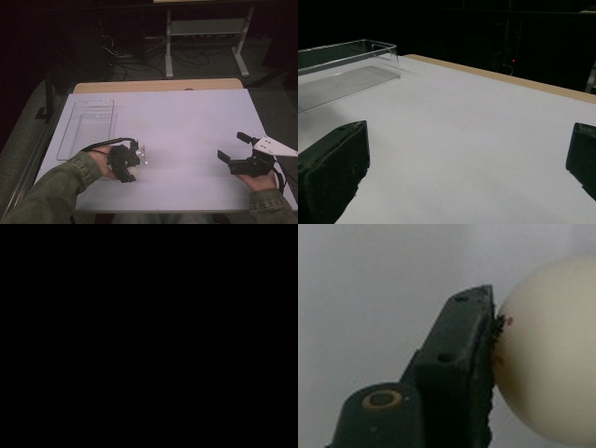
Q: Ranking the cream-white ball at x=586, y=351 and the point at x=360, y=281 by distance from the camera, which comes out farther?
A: the point at x=360, y=281
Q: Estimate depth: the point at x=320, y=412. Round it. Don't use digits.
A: eighteen centimetres
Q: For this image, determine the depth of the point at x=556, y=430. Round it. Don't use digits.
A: eight centimetres
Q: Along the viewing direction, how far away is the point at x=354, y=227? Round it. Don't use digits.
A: sixteen centimetres
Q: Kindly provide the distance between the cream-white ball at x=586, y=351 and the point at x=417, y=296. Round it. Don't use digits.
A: ten centimetres
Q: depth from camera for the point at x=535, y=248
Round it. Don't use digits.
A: fifteen centimetres
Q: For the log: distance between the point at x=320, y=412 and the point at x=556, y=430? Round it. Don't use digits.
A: twelve centimetres
